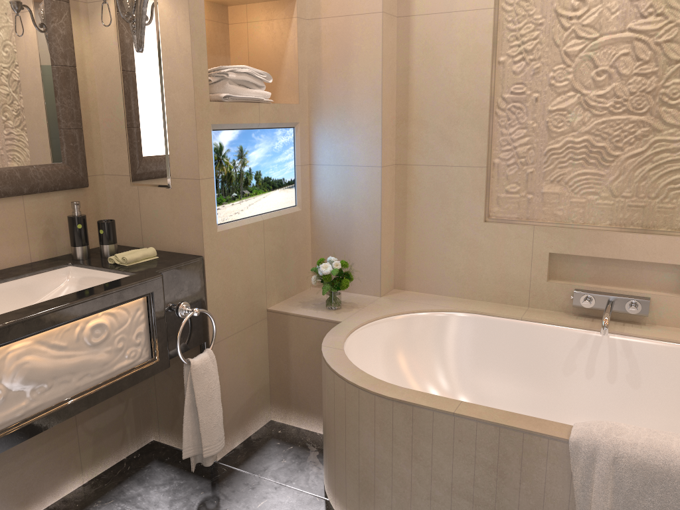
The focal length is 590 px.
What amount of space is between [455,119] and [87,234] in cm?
156

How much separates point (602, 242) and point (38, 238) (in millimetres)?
2159

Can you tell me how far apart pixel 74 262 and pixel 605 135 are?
6.76ft

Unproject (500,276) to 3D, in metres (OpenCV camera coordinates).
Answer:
(0.71, 0.10, 2.60)

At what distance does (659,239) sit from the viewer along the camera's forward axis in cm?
227

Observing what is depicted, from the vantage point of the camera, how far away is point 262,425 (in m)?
2.64

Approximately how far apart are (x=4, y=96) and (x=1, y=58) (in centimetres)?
12

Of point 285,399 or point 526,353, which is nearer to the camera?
point 526,353

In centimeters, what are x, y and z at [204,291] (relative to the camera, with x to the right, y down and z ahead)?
(-51, 14, 220)

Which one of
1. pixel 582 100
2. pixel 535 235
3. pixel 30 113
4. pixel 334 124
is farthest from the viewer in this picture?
pixel 334 124

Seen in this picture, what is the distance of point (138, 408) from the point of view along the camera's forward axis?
2445mm

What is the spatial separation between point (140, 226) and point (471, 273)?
143cm

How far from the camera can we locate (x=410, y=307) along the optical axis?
2.58m

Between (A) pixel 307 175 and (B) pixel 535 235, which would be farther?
(A) pixel 307 175

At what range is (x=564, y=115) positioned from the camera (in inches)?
93.1

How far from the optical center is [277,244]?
261 cm

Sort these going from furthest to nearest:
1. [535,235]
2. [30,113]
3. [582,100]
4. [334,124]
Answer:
[334,124] → [535,235] → [582,100] → [30,113]

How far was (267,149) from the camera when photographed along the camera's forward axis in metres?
2.50

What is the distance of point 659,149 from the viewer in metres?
2.23

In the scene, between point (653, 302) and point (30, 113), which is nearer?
point (30, 113)

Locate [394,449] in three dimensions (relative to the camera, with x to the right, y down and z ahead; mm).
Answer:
(164, 591, 1786)

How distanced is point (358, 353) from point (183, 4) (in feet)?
4.66

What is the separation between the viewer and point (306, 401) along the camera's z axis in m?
2.58
